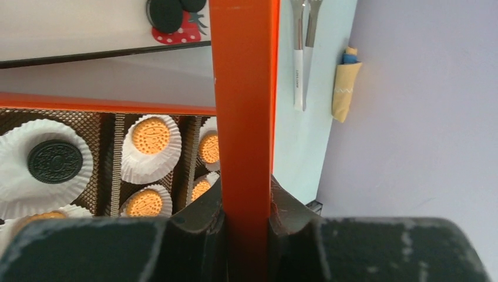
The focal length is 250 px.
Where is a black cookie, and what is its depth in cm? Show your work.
Location: (54, 157)
Edges: (55, 140), (55, 183)
Size in the image = 183 - 140 = 43 px
True size ≈ 4.6 cm
Depth = focal length * true size / size in the image = 250 * 4.6 / 43 = 26.7 cm
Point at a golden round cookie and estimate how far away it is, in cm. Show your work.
Location: (151, 131)
Edges: (134, 145), (168, 128)
Size in the image = sqrt((168 - 134)^2 + (145 - 128)^2) = 38 px
True size ≈ 4.8 cm
Depth = focal length * true size / size in the image = 250 * 4.8 / 38 = 31.6 cm
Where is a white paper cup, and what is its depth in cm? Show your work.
Location: (30, 197)
Edges: (46, 119), (46, 211)
Size in the image = 211 - 119 = 92 px
True size ≈ 9.5 cm
Depth = focal length * true size / size in the image = 250 * 9.5 / 92 = 25.8 cm
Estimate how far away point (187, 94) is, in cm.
37.0
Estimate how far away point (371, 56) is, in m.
0.760
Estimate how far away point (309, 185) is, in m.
0.794
